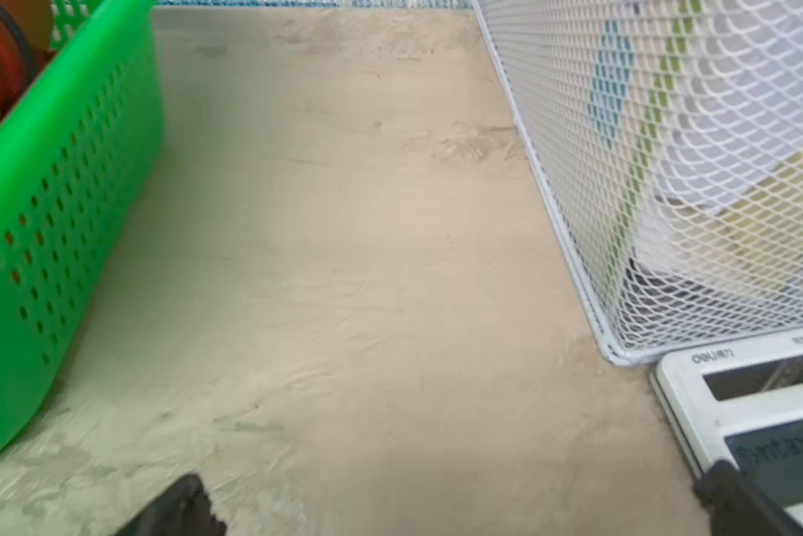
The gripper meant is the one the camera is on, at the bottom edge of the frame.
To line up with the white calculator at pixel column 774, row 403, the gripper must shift right.
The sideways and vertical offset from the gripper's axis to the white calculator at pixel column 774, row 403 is 112 millimetres right and 51 millimetres down.
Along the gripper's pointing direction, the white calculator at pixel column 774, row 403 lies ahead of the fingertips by 75 millimetres.
